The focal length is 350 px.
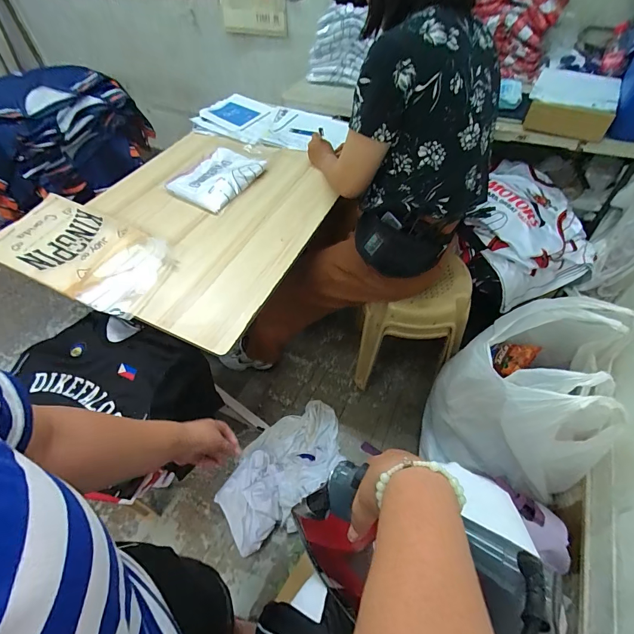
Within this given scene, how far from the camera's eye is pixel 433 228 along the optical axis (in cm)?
78.8

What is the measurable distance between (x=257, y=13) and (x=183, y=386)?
1.496 metres

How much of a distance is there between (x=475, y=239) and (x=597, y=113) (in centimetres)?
41.4

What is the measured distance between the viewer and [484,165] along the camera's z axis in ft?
2.575

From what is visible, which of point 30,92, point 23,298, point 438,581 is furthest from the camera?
point 23,298

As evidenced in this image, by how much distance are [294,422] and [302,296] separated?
0.512 m

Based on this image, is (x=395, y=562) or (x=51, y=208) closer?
(x=395, y=562)

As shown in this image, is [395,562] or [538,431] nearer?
[395,562]

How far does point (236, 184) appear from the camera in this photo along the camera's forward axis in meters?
1.001

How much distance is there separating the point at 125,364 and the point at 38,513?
0.739m

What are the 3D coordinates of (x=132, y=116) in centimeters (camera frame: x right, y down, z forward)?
(-69.0, -75.0, 129.7)

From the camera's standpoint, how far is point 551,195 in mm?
1086

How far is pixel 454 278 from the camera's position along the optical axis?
1.008 meters

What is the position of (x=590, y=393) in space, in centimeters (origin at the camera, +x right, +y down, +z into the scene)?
(49.9, 13.9, 63.4)

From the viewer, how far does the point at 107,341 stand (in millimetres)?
886

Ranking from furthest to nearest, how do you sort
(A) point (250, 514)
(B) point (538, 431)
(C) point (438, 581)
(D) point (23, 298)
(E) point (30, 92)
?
(D) point (23, 298) > (E) point (30, 92) > (A) point (250, 514) > (B) point (538, 431) > (C) point (438, 581)

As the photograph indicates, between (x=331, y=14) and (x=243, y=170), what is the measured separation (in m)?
0.586

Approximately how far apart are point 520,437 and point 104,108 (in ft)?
5.286

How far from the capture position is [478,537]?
0.968 feet

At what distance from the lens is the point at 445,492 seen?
0.855ft

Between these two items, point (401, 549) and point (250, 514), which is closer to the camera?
point (401, 549)

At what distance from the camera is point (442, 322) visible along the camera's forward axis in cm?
96.5

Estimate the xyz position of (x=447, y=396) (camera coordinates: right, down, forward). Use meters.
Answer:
(0.352, 0.215, 0.939)
